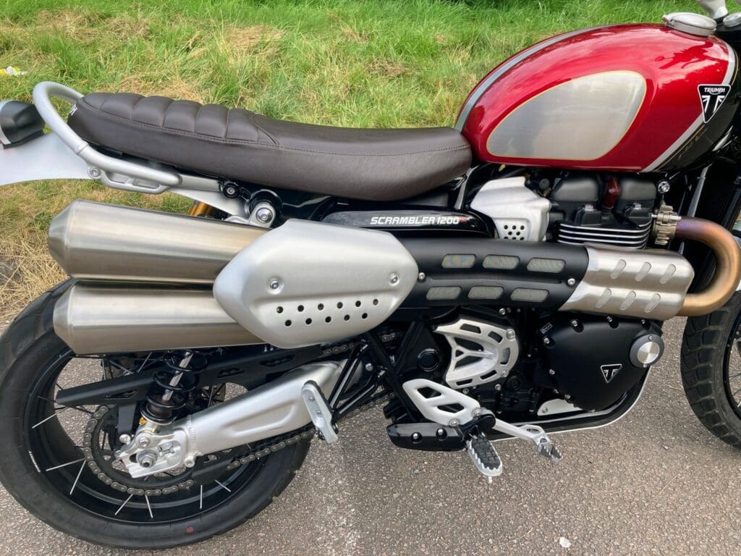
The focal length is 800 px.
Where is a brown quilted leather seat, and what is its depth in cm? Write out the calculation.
Pixel: (273, 146)
Opposite edges: (71, 119), (462, 173)
Apparent size = sqrt((462 - 71)^2 + (173 - 119)^2) = 395 px
Physical size: about 69.9 cm
Distance from the camera = focal length * physical size / apparent size = 800 * 69.9 / 395 = 141.6 cm
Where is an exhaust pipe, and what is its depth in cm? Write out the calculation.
Pixel: (144, 244)
Opposite edges: (49, 239), (260, 235)
Apparent size = sqrt((260 - 49)^2 + (239 - 235)^2) = 211 px
Physical size: about 33.8 cm
Distance from the camera = focal length * physical size / apparent size = 800 * 33.8 / 211 = 128.2 cm
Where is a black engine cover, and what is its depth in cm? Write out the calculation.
Pixel: (590, 357)
Opposite edges: (543, 364), (660, 334)
Apparent size = sqrt((660 - 543)^2 + (364 - 334)^2) = 121 px
Physical size: about 23.7 cm
Distance from the camera = focal length * physical size / apparent size = 800 * 23.7 / 121 = 156.7 cm
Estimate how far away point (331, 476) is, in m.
1.864
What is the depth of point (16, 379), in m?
1.467
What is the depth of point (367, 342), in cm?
152.4
